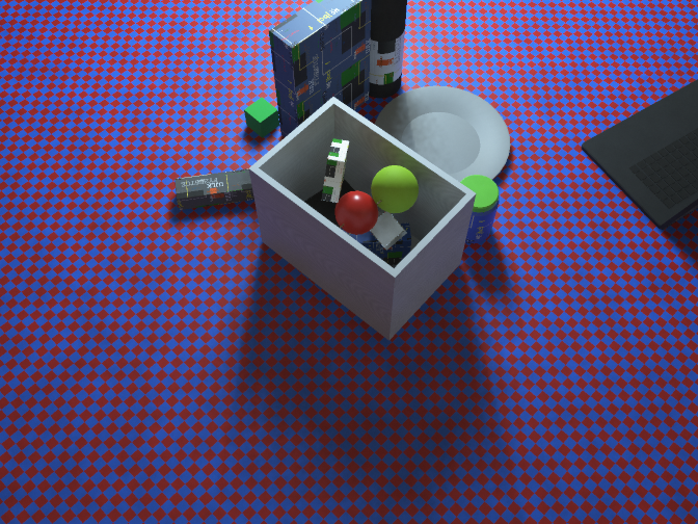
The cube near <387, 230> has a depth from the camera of 1.33 m.
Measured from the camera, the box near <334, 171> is 1.27 m away.
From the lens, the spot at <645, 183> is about 1.52 m away.
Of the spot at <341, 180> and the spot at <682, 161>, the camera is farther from the spot at <682, 161>.
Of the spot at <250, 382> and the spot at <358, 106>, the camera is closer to the spot at <250, 382>.
